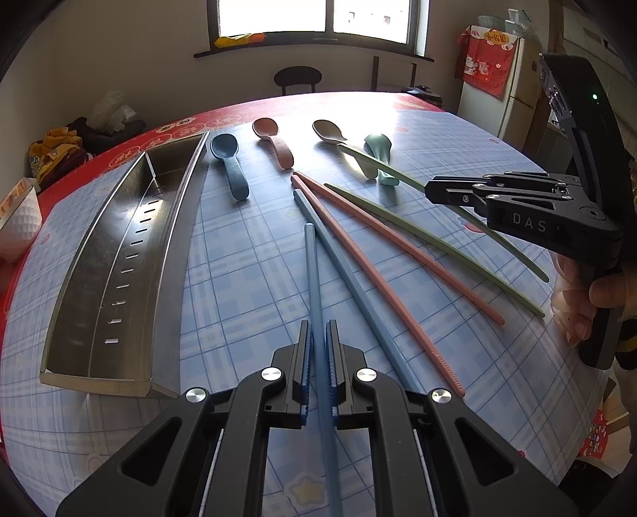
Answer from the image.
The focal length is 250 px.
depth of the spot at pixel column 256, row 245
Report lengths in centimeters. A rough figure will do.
18
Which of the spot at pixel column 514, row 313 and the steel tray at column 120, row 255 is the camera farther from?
steel tray at column 120, row 255
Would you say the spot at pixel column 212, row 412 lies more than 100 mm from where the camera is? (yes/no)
No
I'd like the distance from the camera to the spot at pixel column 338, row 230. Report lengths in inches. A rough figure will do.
7
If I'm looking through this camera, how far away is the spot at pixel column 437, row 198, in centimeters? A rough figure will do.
16
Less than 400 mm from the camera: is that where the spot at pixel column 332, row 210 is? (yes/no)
Yes
